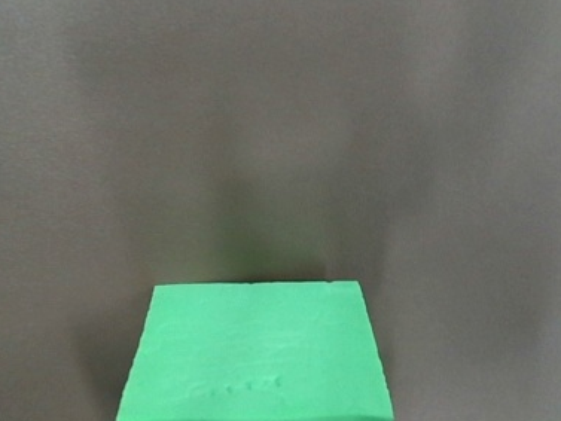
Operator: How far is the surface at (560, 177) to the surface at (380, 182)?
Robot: 59 mm
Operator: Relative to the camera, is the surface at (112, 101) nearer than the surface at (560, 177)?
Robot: Yep
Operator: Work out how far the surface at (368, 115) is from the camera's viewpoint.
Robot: 159 mm
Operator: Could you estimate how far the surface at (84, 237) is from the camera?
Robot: 161 mm
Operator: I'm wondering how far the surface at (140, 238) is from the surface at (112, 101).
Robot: 39 mm
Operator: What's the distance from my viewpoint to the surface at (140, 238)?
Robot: 164 mm
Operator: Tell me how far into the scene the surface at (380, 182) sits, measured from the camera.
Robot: 168 mm
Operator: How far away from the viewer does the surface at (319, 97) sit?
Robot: 155 mm
